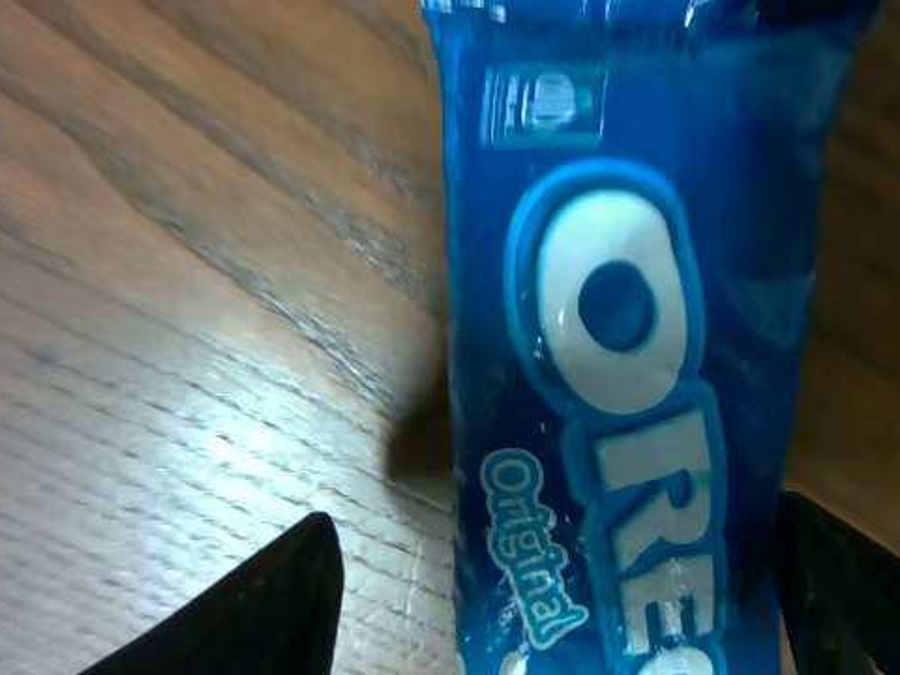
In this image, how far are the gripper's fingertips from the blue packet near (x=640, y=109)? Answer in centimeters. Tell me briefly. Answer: Around 6.7 cm, I'd say.
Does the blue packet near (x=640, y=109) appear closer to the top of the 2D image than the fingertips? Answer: Yes.
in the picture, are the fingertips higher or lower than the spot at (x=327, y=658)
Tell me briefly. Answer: The fingertips are higher in the picture.
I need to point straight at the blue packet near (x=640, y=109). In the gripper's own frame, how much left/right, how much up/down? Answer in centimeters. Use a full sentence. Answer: Move the gripper 1.2 cm to the right and 6.5 cm up.
